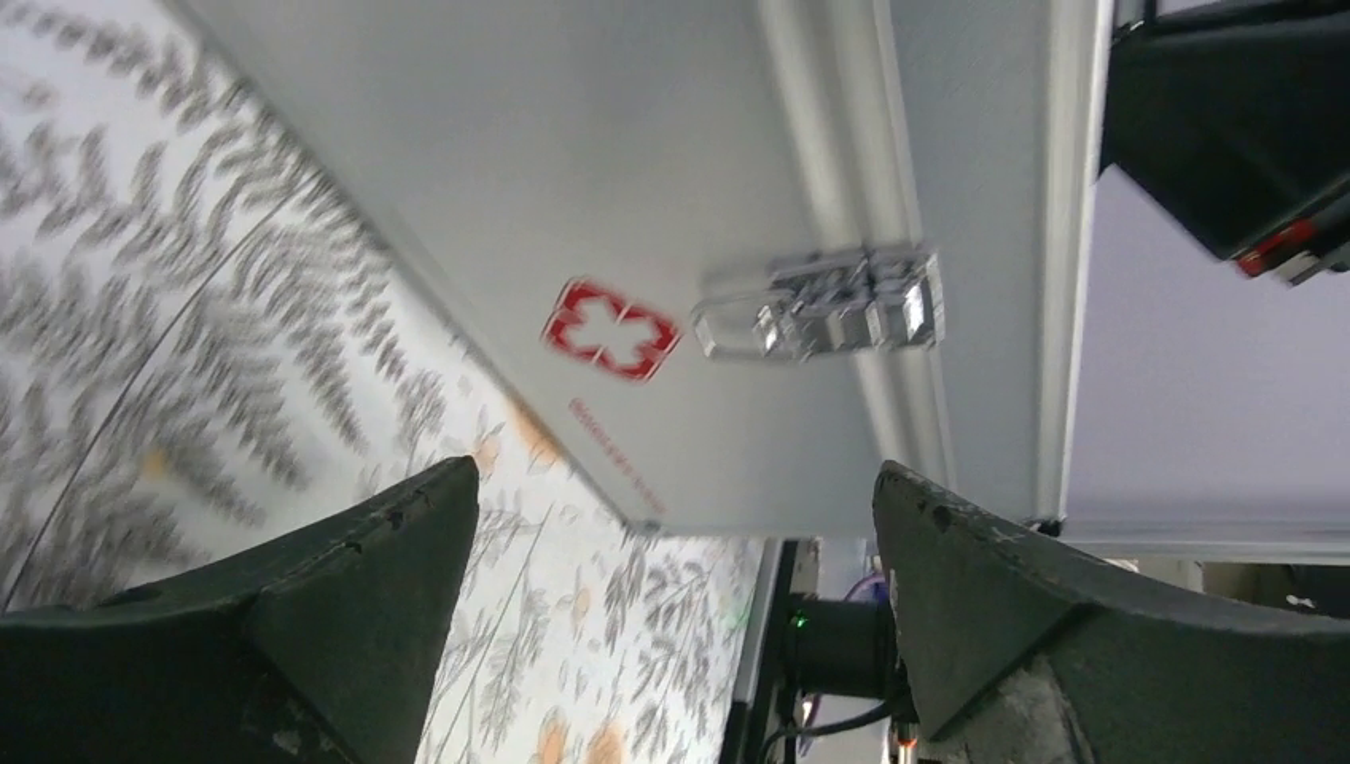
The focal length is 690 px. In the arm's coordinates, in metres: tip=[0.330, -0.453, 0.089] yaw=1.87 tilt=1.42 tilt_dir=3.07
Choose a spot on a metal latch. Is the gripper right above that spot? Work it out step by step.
Metal latch: pixel (850, 301)
Where the gripper would land: (393, 495)
Offset right in the image ≈ 0.005 m
Offset up in the image ≈ 0.036 m
Image right, in the arm's axes = (cos(yaw), sin(yaw)) = (cos(1.87), sin(1.87)) = (-0.295, 0.956)
Image up, in the arm's axes = (-sin(yaw), cos(yaw)) = (-0.956, -0.295)
Move = offset right · image right + offset up · image up = 0.005 · (-0.295, 0.956) + 0.036 · (-0.956, -0.295) = (-0.036, -0.006) m
Goal = tip + move = (0.330, -0.453) + (-0.036, -0.006) = (0.294, -0.459) m
Length of the move = √((-0.036)² + (-0.006)²) = 0.036 m
Lined up (within 0.02 m)? 0.036 ≥ 0.02, so no
